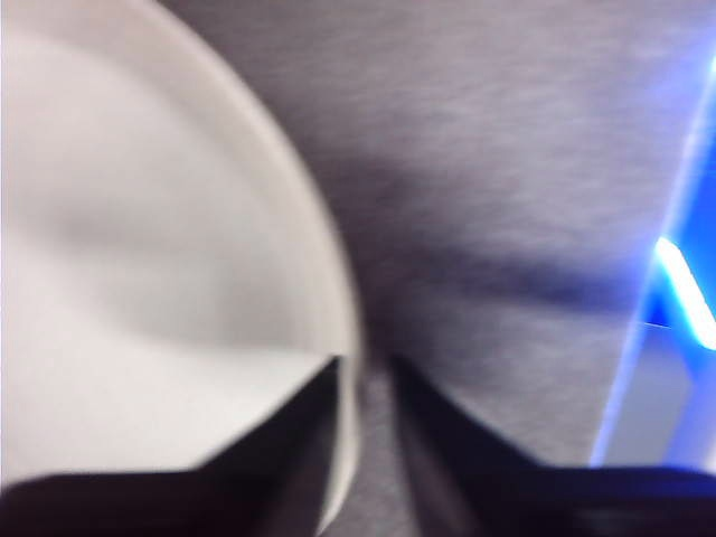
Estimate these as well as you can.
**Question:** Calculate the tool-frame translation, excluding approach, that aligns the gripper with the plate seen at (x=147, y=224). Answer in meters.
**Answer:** left: 0.065 meters, up: 0.031 meters

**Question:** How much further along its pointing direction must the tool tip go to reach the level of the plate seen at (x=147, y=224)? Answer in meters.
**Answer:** 0.040 meters

